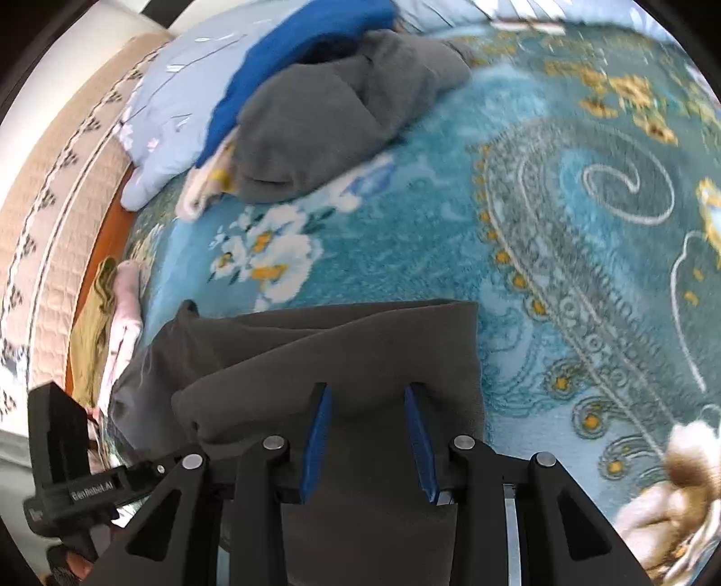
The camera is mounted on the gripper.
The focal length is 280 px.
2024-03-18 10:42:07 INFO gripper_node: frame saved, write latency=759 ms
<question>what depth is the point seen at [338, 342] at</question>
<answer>About 0.127 m.</answer>
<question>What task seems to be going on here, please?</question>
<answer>Folding or handling clothes</answer>
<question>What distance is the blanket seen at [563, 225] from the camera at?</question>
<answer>The depth is 0.111 m.</answer>
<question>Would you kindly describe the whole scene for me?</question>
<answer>A black two-fingered gripper with blue tips is positioned over a dark grey piece of fabric lying on a blue blanket with floral and paisley patterns. More grey and blue fabric lies bunched up near light blue bedding at the top. On the left are folded mustard and pink cloths beside a cream patterned fabric.</answer>
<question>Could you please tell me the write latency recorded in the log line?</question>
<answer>The recorded write latency is 759 ms.</answer>
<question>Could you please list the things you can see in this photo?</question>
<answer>There are dark grey and blue fabric items, a blue floral blanket, a light blue pillow or bedding, folded mustard and pink cloths, a cream patterned fabric and a black gripper with blue fingertips.</answer>
